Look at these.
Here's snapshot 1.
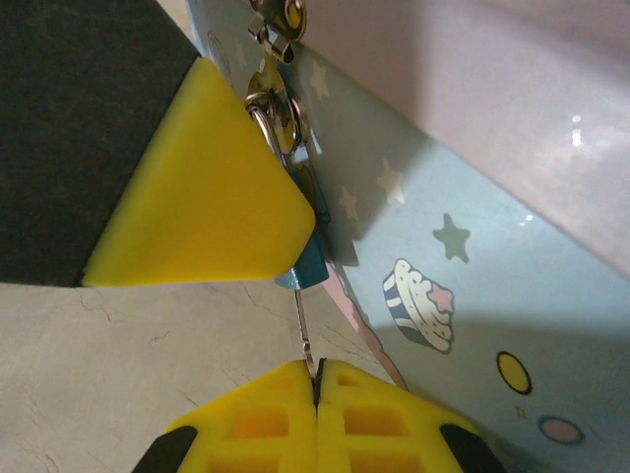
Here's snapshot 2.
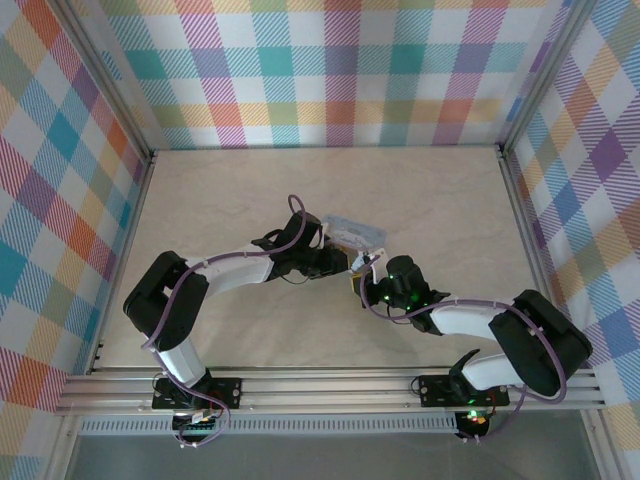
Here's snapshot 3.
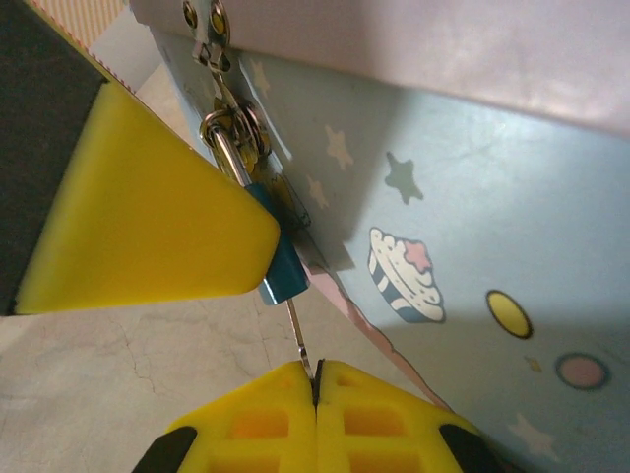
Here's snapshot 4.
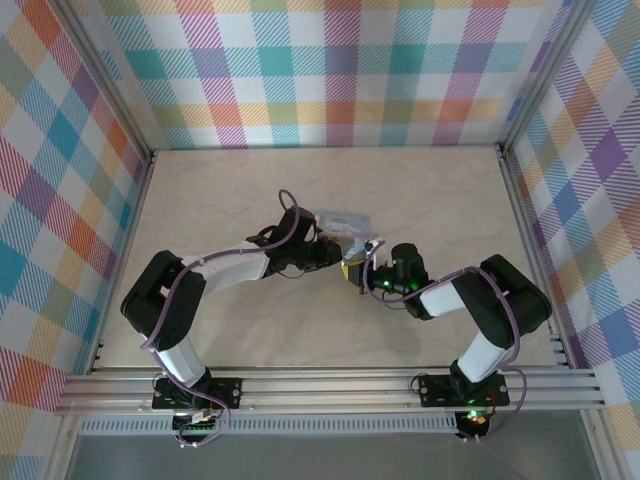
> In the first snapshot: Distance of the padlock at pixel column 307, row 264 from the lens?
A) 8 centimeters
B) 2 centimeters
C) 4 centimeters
A
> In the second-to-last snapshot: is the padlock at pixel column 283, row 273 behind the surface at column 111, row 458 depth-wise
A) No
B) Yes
A
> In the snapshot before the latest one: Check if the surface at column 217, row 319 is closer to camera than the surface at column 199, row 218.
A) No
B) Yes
A
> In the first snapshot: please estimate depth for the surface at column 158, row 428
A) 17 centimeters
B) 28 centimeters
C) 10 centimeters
A
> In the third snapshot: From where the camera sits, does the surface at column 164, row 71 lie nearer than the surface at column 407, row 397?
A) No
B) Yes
A
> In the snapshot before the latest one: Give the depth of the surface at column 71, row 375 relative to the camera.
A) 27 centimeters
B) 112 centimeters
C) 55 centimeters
A
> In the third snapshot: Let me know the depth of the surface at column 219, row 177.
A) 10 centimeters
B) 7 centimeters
B
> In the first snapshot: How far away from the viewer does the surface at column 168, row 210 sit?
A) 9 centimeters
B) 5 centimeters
B
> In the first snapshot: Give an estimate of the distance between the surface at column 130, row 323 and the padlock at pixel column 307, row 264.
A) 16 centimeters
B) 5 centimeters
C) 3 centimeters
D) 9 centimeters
A
